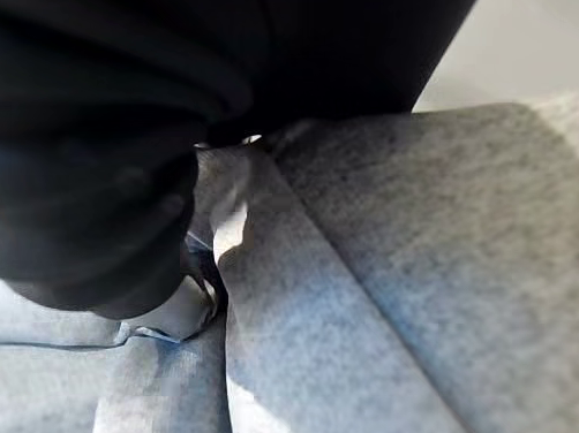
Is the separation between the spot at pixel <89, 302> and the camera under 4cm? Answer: no
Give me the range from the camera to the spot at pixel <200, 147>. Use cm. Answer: 8.8cm
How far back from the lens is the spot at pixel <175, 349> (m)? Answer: 0.089m
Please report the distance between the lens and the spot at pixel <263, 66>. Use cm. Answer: 6.4cm
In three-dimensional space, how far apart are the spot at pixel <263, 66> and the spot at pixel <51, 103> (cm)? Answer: 3.5cm
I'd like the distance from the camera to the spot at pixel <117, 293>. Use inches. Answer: 2.5in
